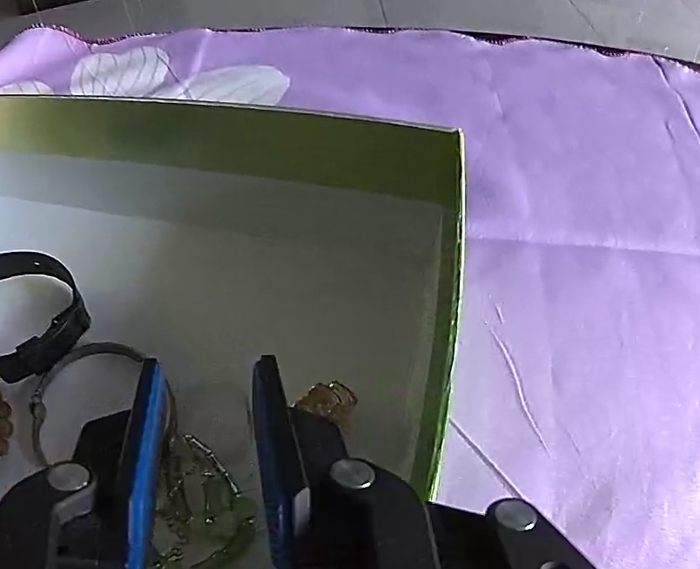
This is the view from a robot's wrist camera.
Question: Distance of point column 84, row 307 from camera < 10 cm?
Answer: no

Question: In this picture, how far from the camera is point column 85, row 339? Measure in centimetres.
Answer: 20.3 cm

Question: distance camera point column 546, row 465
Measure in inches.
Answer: 7.4 in

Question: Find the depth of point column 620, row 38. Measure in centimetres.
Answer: 127.9 cm

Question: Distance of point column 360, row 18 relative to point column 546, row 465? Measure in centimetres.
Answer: 127.6 cm

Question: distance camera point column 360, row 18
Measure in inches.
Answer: 48.7 in

